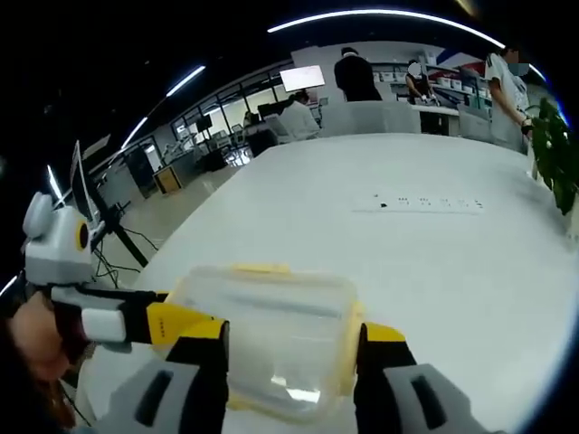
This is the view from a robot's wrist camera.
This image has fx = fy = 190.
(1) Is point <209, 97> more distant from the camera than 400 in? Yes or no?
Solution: No.
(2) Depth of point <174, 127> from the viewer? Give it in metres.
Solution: 4.752 m.
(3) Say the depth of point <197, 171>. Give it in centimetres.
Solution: 444.2 cm.
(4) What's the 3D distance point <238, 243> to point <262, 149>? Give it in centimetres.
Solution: 397.8 cm.
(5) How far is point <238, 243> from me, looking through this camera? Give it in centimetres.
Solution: 33.2 cm.
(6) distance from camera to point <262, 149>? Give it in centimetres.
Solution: 383.5 cm.
